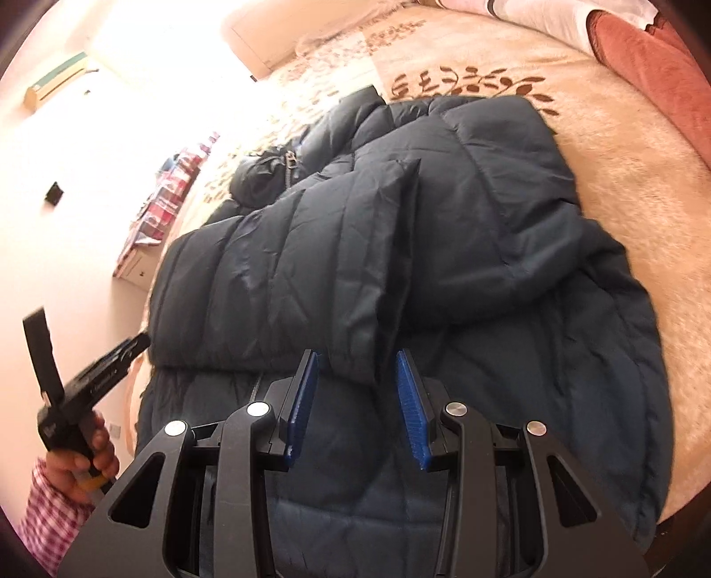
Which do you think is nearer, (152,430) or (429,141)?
(429,141)

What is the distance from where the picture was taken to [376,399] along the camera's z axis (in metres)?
0.149

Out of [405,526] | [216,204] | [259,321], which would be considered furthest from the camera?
[216,204]

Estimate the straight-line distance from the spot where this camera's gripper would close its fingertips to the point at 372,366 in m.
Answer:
0.012

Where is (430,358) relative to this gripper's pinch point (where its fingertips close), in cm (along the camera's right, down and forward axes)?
(4.1, -0.1, 1.4)

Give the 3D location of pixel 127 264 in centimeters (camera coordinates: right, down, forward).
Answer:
(-133.1, -16.3, 122.4)

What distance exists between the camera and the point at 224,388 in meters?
0.211

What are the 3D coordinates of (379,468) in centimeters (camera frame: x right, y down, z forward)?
(1.5, 9.7, 12.9)

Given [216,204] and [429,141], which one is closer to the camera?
[429,141]

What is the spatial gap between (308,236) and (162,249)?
1.509m

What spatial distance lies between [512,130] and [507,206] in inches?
2.81

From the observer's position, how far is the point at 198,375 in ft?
0.781

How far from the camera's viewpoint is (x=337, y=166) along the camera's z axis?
23.6cm

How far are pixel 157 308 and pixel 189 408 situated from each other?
14.4 cm

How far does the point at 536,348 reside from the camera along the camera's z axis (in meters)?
0.115

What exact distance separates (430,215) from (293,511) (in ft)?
0.666

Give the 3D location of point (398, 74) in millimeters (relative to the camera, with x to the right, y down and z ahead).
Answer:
(77, -371, 358)

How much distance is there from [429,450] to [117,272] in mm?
1962

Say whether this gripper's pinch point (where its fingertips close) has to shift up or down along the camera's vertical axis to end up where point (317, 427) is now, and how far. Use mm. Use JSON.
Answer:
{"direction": "down", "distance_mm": 45}

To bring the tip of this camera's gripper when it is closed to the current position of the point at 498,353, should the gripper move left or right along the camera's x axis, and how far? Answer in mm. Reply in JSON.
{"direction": "right", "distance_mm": 73}

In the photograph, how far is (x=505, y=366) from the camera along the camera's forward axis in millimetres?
119

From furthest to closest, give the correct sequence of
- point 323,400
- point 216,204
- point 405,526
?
point 216,204 → point 323,400 → point 405,526

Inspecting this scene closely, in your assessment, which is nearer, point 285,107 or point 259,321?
point 259,321

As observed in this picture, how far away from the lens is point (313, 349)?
0.533 feet

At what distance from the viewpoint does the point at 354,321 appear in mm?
143

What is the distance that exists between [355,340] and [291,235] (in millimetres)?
94

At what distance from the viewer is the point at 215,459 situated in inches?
2.41
